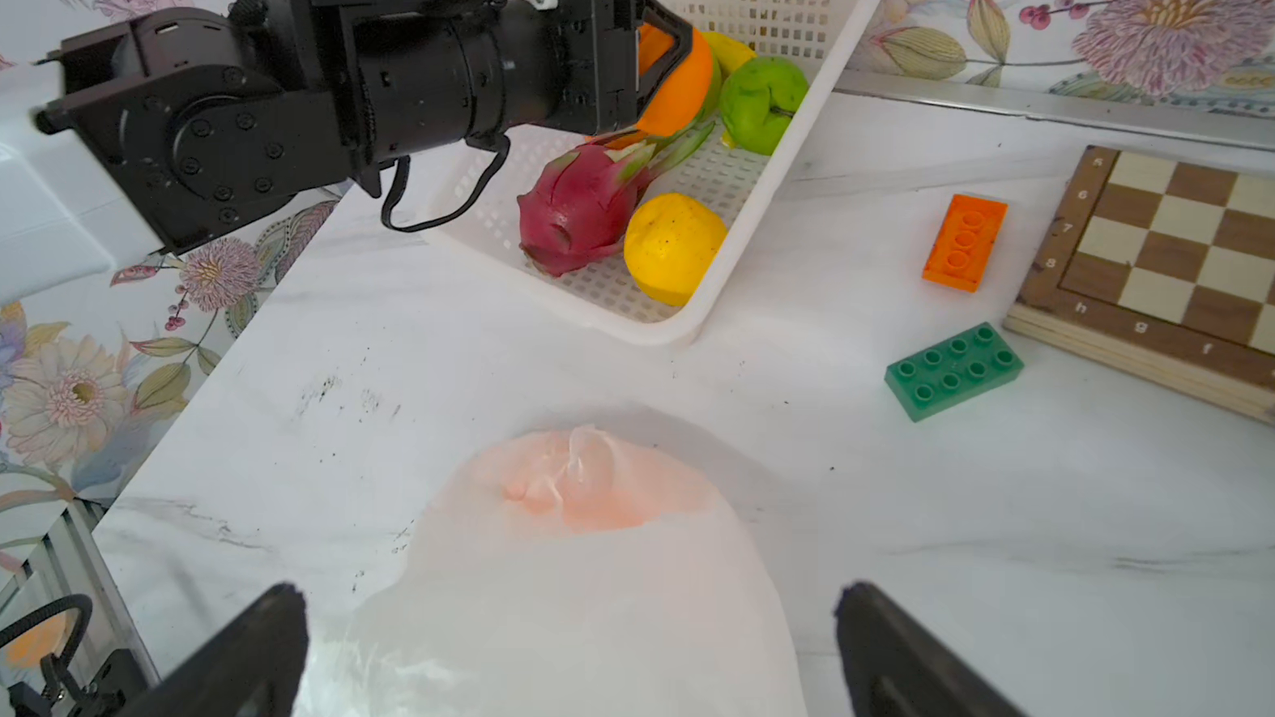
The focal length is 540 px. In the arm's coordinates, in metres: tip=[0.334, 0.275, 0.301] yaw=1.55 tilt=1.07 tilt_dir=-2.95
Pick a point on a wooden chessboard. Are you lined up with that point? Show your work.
Wooden chessboard: pixel (1197, 271)
Where the gripper would land, going straight down: (736, 654)
Gap right in the picture ≈ 0.277 m
Gap up in the picture ≈ 0.162 m
Picture right, in the arm's axes = (cos(yaw), sin(yaw)) = (cos(1.55), sin(1.55)) = (0.021, 1.000)
Picture up, in the arm's axes = (-sin(yaw), cos(yaw)) = (-1.000, 0.021)
Move = gap right · picture right + gap up · picture up = 0.277 · (0.021, 1.000) + 0.162 · (-1.000, 0.021) = (-0.156, 0.280) m
Goal = tip + move = (0.334, 0.275) + (-0.156, 0.280) = (0.178, 0.555) m
Length of the move = √((-0.156)² + 0.280²) = 0.321 m
Lined up (within 0.02 m)? 0.321 ≥ 0.02, so no
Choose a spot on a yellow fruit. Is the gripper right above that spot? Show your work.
Yellow fruit: pixel (674, 237)
Where the gripper would land, going straight down: (736, 654)
Gap right in the picture ≈ 0.006 m (as if seen from straight overhead; perspective puts the point's pixel left of the landing spot)
Gap up in the picture ≈ 0.231 m
Picture right, in the arm's axes = (cos(yaw), sin(yaw)) = (cos(1.55), sin(1.55)) = (0.021, 1.000)
Picture up, in the arm's axes = (-sin(yaw), cos(yaw)) = (-1.000, 0.021)
Move = gap right · picture right + gap up · picture up = 0.006 · (0.021, 1.000) + 0.231 · (-1.000, 0.021) = (-0.231, 0.011) m
Goal = tip + move = (0.334, 0.275) + (-0.231, 0.011) = (0.103, 0.286) m
Length of the move = √((-0.231)² + 0.011²) = 0.231 m
Lined up (within 0.02 m)? 0.231 ≥ 0.02, so no
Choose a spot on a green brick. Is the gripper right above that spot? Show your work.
Green brick: pixel (970, 362)
Where the gripper would land, going straight down: (736, 654)
Gap right in the picture ≈ 0.163 m
Gap up in the picture ≈ 0.137 m
Picture right, in the arm's axes = (cos(yaw), sin(yaw)) = (cos(1.55), sin(1.55)) = (0.021, 1.000)
Picture up, in the arm's axes = (-sin(yaw), cos(yaw)) = (-1.000, 0.021)
Move = gap right · picture right + gap up · picture up = 0.163 · (0.021, 1.000) + 0.137 · (-1.000, 0.021) = (-0.134, 0.166) m
Goal = tip + move = (0.334, 0.275) + (-0.134, 0.166) = (0.200, 0.441) m
Length of the move = √((-0.134)² + 0.166²) = 0.213 m
Lined up (within 0.02 m)? 0.213 ≥ 0.02, so no
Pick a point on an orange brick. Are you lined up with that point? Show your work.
Orange brick: pixel (960, 254)
Where the gripper would land, going straight down: (736, 654)
Gap right in the picture ≈ 0.186 m
Gap up in the picture ≈ 0.213 m
Picture right, in the arm's axes = (cos(yaw), sin(yaw)) = (cos(1.55), sin(1.55)) = (0.021, 1.000)
Picture up, in the arm's axes = (-sin(yaw), cos(yaw)) = (-1.000, 0.021)
Move = gap right · picture right + gap up · picture up = 0.186 · (0.021, 1.000) + 0.213 · (-1.000, 0.021) = (-0.209, 0.190) m
Goal = tip + move = (0.334, 0.275) + (-0.209, 0.190) = (0.125, 0.465) m
Length of the move = √((-0.209)² + 0.190²) = 0.282 m
Lined up (within 0.02 m)? 0.282 ≥ 0.02, so no
